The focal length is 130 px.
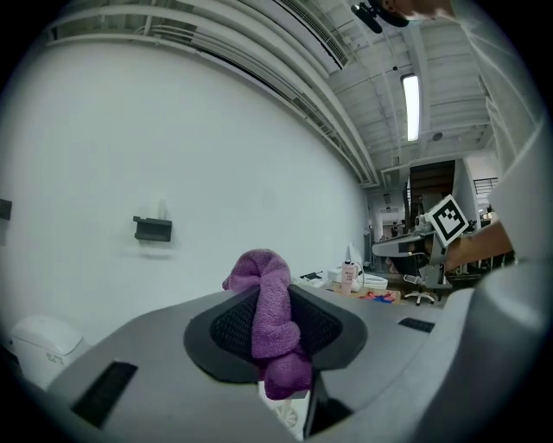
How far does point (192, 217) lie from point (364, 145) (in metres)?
2.472

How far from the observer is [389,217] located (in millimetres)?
3787

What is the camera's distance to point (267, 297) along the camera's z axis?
0.295ft

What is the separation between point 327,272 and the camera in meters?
1.314

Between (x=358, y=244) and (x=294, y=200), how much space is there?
213.6 cm

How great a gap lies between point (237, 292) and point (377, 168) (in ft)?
12.169

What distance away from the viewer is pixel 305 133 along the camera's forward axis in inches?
56.62

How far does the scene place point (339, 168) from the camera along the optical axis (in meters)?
2.063

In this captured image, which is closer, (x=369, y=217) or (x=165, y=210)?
(x=165, y=210)

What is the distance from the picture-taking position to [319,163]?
157.0 centimetres

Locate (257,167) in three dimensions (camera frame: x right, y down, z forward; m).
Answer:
(-0.122, -0.409, 0.922)

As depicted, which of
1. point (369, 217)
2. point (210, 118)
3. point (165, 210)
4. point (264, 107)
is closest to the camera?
point (165, 210)

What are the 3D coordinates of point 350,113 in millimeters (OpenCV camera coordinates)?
(1166, -1670, 1493)

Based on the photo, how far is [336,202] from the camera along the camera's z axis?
1.809 meters

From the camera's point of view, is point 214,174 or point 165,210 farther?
point 214,174

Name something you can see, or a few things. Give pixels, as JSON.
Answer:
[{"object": "cloth", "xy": [271, 322]}]

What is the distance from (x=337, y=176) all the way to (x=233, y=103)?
1.790m

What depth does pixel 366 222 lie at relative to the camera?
124.98 inches
